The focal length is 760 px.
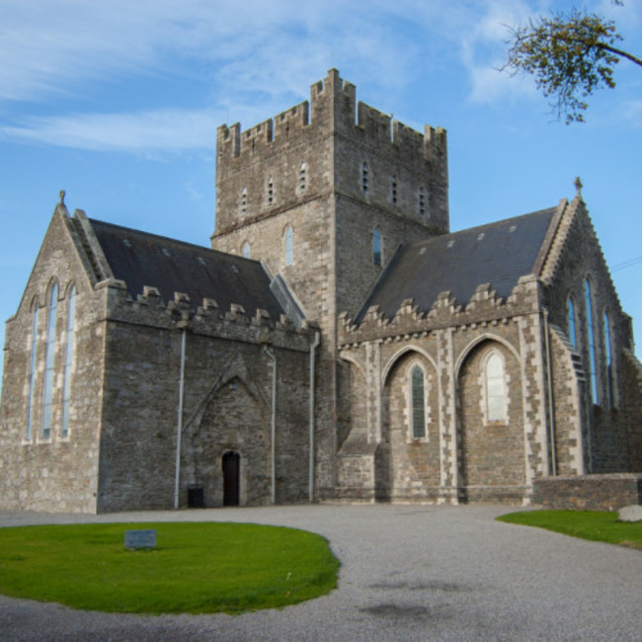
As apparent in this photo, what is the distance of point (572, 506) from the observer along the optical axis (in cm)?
2222

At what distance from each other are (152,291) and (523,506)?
15737 millimetres

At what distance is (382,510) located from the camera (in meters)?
26.1

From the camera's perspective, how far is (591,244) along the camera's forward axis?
32.9m

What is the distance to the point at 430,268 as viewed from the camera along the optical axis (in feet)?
116

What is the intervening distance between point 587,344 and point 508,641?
24.8 metres

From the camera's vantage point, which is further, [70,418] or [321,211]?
[321,211]

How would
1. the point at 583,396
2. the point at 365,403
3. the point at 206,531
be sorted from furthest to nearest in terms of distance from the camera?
the point at 365,403 > the point at 583,396 > the point at 206,531

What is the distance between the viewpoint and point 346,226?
3662 cm

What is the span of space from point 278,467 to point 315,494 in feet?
7.55

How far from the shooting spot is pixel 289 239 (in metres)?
38.1

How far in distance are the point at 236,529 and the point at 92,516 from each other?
885 cm

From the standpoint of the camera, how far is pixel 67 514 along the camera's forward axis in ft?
86.4

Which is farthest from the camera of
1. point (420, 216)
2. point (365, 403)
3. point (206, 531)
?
point (420, 216)

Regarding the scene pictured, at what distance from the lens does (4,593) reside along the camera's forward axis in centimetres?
1070

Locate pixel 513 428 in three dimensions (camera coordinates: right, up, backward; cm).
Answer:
(719, -401, -2833)

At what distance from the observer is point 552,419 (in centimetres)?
2702

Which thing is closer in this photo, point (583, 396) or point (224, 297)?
point (583, 396)

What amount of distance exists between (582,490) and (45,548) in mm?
14877

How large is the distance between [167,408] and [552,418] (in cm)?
1414

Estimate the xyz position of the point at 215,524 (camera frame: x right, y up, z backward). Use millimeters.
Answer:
(-2740, -5313, -19719)

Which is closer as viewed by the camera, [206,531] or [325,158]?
[206,531]

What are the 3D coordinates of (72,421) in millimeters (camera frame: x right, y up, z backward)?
(-9234, -3727, -28141)
